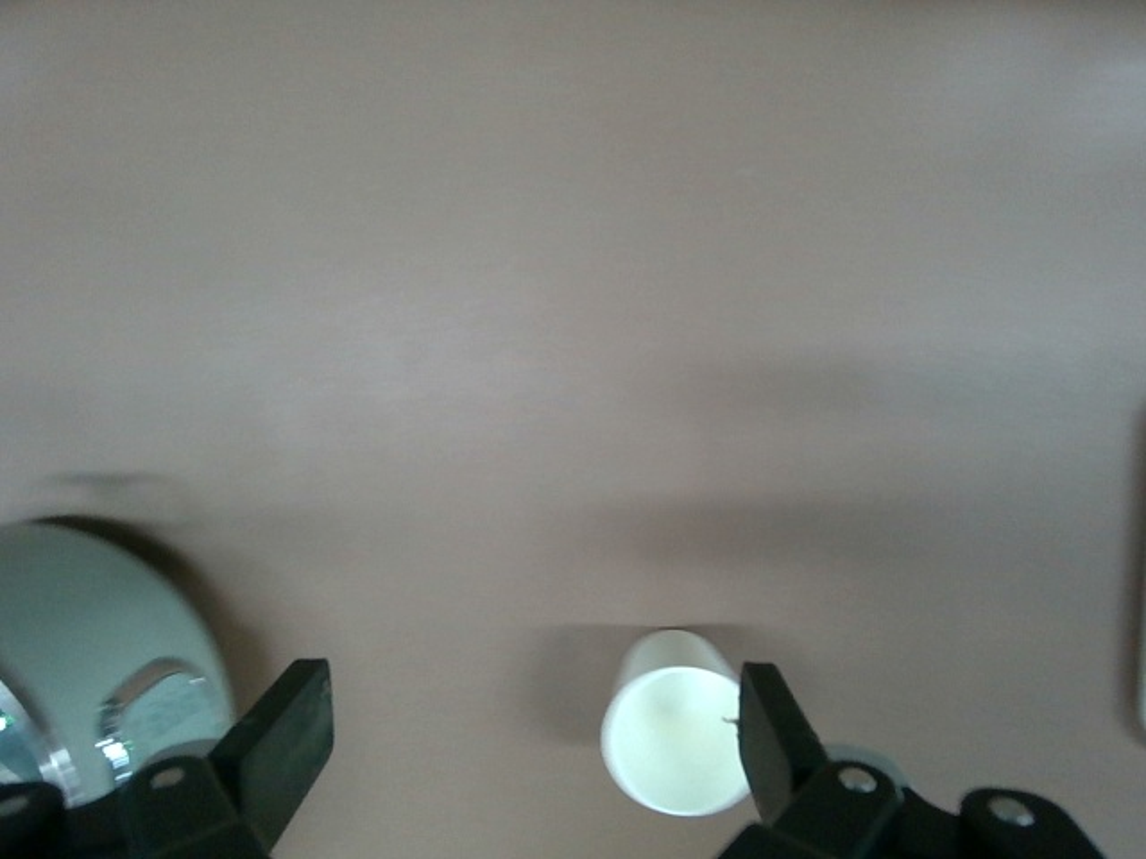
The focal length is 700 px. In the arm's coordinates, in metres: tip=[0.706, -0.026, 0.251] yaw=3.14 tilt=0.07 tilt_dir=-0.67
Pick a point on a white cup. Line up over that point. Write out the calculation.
White cup: pixel (670, 747)
Where the gripper would land: (586, 522)
Error right in the image ≈ 0.044 m
Error up in the image ≈ -0.100 m
Image right, in the arm's axes = (cos(yaw), sin(yaw)) = (cos(3.14), sin(3.14)) = (-1.000, 0.002)
Image up, in the arm's axes = (-sin(yaw), cos(yaw)) = (-0.002, -1.000)
Move = error right × image right + error up × image up = 0.044 × (-1.000, 0.002) + (-0.100) × (-0.002, -1.000) = (-0.044, 0.100) m
New position = tip + move = (0.706, -0.026) + (-0.044, 0.100) = (0.662, 0.074) m
Length of the move = √((-0.044)² + 0.100²) = 0.109 m
Lined up before moving (within 0.02 m)? 0.109 ≥ 0.02, so no
